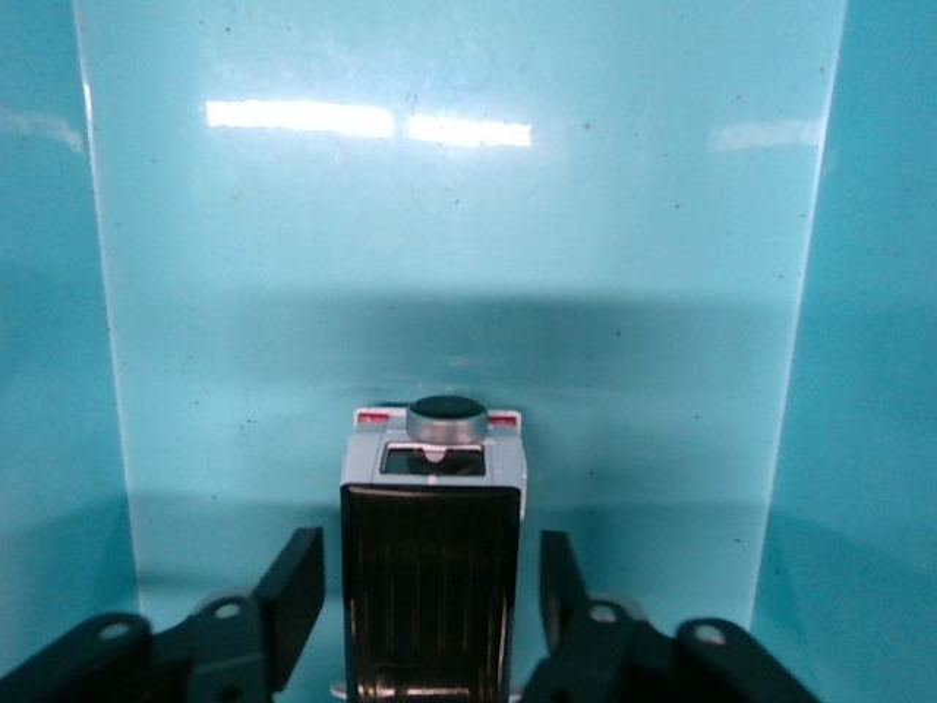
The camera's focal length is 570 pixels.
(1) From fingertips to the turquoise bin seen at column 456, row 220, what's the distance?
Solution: 10cm.
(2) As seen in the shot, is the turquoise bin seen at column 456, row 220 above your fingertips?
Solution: Yes.
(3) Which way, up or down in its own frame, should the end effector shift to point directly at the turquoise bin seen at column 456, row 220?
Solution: Up.
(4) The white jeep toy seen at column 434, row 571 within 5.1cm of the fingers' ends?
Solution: Yes.
